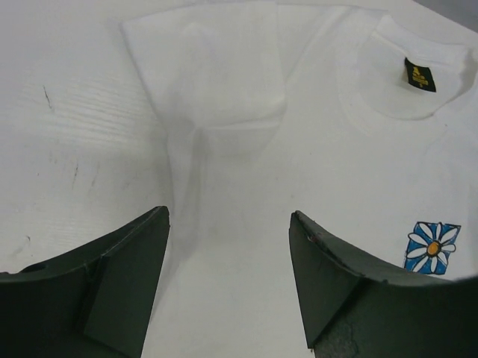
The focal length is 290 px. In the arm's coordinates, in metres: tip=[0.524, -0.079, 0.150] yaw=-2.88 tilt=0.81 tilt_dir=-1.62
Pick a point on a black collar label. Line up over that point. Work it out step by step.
Black collar label: pixel (419, 74)
Where the gripper would land: (192, 184)
Gap right in the picture ≈ 0.249 m
Gap up in the picture ≈ 0.114 m
Picture right, in the arm's axes = (cos(yaw), sin(yaw)) = (cos(-2.88), sin(-2.88)) = (-0.966, -0.259)
Picture up, in the arm's axes = (-sin(yaw), cos(yaw)) = (0.259, -0.966)
Move = gap right · picture right + gap up · picture up = 0.249 · (-0.966, -0.259) + 0.114 · (0.259, -0.966) = (-0.211, -0.175) m
Target = tip + move = (0.524, -0.079) + (-0.211, -0.175) = (0.313, -0.254) m
Length of the move = √((-0.211)² + (-0.175)²) = 0.274 m
Lined up to begin with (within 0.02 m)? 0.274 ≥ 0.02, so no
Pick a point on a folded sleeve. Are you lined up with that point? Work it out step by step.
Folded sleeve: pixel (216, 82)
Where the gripper would land: (192, 184)
Gap right in the picture ≈ 0.023 m
Gap up in the picture ≈ 0.092 m
Picture right, in the arm's axes = (cos(yaw), sin(yaw)) = (cos(-2.88), sin(-2.88)) = (-0.966, -0.259)
Picture up, in the arm's axes = (-sin(yaw), cos(yaw)) = (0.259, -0.966)
Move = gap right · picture right + gap up · picture up = 0.023 · (-0.966, -0.259) + 0.092 · (0.259, -0.966) = (0.002, -0.095) m
Target = tip + move = (0.524, -0.079) + (0.002, -0.095) = (0.526, -0.174) m
Length of the move = √(0.002² + (-0.095)²) = 0.095 m
Lined up (within 0.02 m)? 0.095 ≥ 0.02, so no
